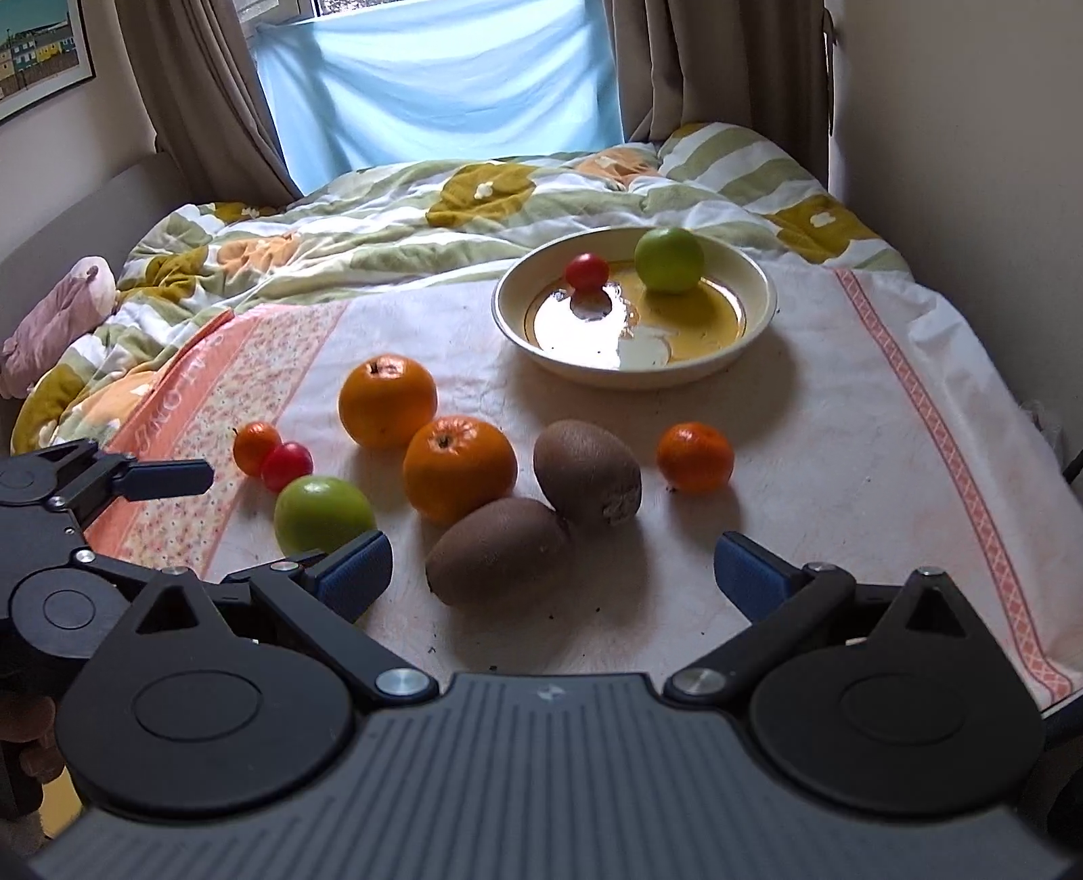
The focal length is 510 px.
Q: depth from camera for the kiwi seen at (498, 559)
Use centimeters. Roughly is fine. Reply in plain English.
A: The kiwi seen at (498, 559) appears at a camera distance of 20 centimeters.
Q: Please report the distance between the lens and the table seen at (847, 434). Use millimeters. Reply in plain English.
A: Seen from the camera, the table seen at (847, 434) lies at a depth of 260 millimeters.
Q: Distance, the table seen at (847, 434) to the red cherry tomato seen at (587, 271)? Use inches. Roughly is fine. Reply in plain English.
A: Taking depth into account, the table seen at (847, 434) and the red cherry tomato seen at (587, 271) are 9 inches apart.
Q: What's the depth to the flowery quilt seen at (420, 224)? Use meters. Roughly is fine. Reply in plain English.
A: The flowery quilt seen at (420, 224) has a depth from the camera of 1.00 meters.
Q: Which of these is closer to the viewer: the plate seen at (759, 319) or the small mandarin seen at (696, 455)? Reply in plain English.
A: Between the small mandarin seen at (696, 455) and the plate seen at (759, 319), the nearer to the camera turns out to be the small mandarin.
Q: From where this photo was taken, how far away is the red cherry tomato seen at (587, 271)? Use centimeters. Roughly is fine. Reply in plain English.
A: In camera coordinates, the red cherry tomato seen at (587, 271) has a depth of 37 centimeters.
